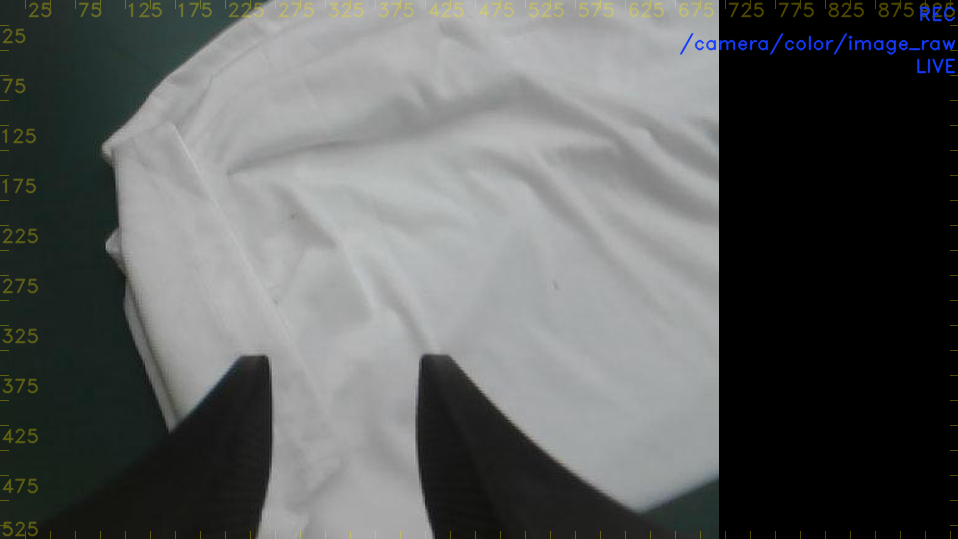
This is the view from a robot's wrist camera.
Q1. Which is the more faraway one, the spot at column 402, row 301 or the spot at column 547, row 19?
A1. the spot at column 547, row 19

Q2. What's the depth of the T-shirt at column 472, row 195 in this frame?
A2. 0.335 m

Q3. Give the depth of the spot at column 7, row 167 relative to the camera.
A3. 0.314 m

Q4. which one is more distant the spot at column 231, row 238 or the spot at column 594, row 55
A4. the spot at column 594, row 55

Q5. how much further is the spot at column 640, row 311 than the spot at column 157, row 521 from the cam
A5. 0.259 m

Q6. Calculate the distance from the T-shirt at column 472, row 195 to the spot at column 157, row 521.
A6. 0.289 m

